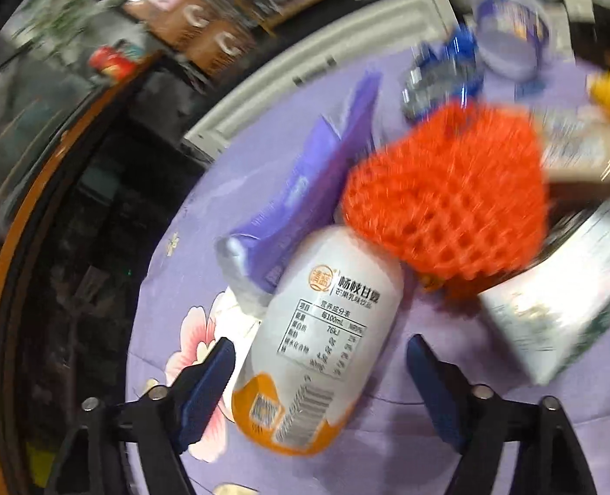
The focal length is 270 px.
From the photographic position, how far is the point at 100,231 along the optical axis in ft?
3.65

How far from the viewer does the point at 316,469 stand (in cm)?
11.3

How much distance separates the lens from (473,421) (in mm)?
53

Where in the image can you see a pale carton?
(581, 298)

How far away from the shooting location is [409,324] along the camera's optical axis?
12.7 cm

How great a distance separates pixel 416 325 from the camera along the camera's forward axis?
0.408ft

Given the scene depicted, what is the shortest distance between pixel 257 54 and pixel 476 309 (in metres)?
0.73

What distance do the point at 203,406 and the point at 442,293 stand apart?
4.75 inches

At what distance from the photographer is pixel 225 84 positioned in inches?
22.26

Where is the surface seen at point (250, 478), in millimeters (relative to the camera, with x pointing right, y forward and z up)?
(-42, 130, -159)

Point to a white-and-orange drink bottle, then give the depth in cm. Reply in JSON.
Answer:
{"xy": [316, 346], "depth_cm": 9.9}

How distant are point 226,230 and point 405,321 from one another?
201 mm

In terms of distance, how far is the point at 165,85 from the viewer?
84.8 cm

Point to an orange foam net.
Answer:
(446, 198)

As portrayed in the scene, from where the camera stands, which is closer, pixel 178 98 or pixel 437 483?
pixel 437 483

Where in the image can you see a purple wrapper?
(320, 172)

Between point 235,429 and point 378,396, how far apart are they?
0.370 feet

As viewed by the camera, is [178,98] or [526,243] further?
[178,98]

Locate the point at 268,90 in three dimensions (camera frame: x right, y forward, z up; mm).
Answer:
(-95, 580, 394)

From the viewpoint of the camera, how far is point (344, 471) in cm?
10.5

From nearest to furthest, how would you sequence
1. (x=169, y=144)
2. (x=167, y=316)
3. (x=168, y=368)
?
(x=168, y=368), (x=167, y=316), (x=169, y=144)
